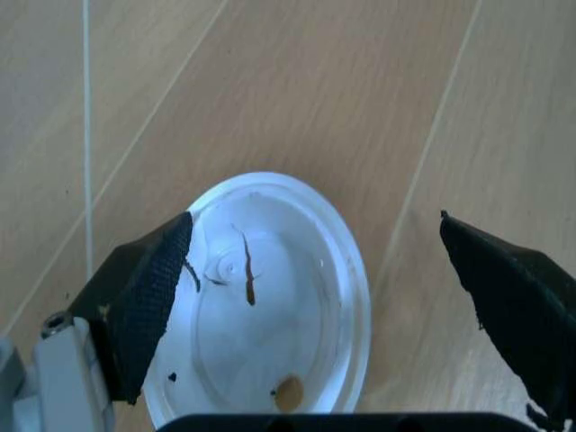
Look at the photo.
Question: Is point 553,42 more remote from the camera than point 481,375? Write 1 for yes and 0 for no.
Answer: 1

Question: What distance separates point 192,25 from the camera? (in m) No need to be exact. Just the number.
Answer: 0.17

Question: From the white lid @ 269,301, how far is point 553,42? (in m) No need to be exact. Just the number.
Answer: 0.19

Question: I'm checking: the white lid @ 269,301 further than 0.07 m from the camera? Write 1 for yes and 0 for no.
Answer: 1

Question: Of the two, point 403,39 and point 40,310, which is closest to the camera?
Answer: point 40,310

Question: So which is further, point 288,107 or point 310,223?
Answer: point 288,107

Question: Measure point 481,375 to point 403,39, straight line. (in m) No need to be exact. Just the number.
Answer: 0.14

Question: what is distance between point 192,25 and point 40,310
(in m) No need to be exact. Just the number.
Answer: 0.14

